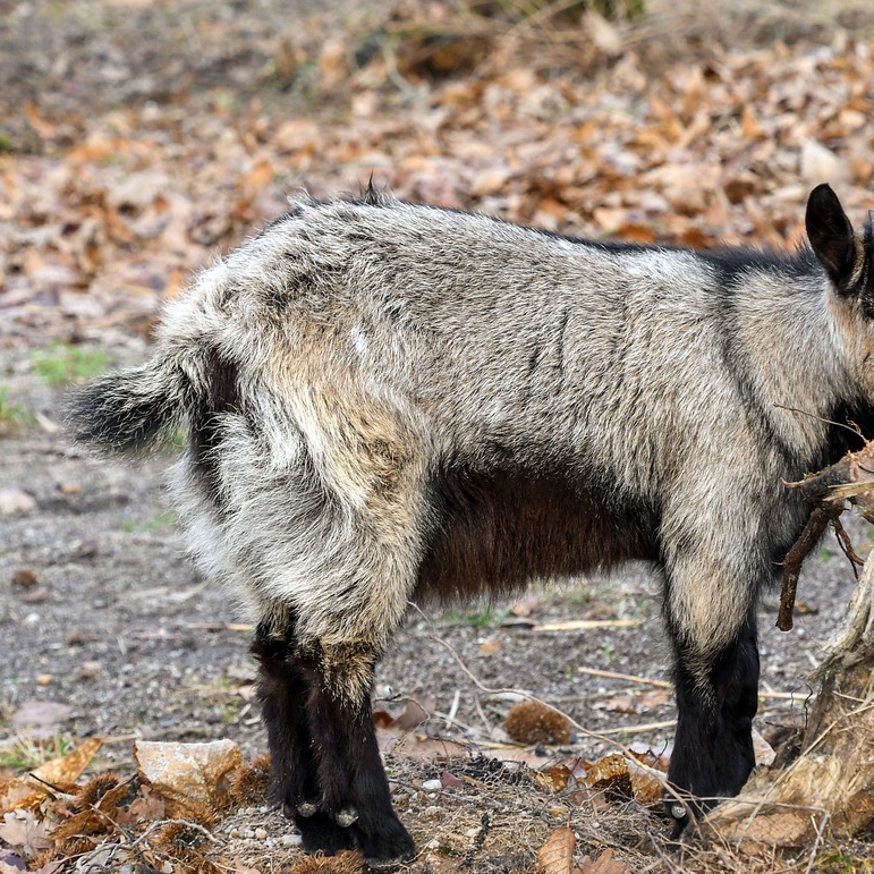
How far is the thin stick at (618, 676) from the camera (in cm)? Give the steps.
Opposite edges: (577, 668), (672, 686)
Real span: about 37.6 cm
Apparent span = sqrt((672 - 577)^2 + (686 - 668)^2) = 97 px
Focal length: about 2890 px
Depth = focal length * real span / apparent span = 2890 * 37.6 / 97 = 1120.2 cm
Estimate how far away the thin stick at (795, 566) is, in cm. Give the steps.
Opposite edges: (826, 503), (776, 625)
Real span: about 35.0 cm
Apparent span = sqrt((826 - 776)^2 + (625 - 503)^2) = 132 px
Depth = focal length * real span / apparent span = 2890 * 35.0 / 132 = 766.3 cm
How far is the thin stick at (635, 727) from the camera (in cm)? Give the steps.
Opposite edges: (594, 734), (677, 722)
Real span: about 29.7 cm
Apparent span = sqrt((677 - 594)^2 + (734 - 722)^2) = 84 px
Depth = focal length * real span / apparent span = 2890 * 29.7 / 84 = 1021.8 cm
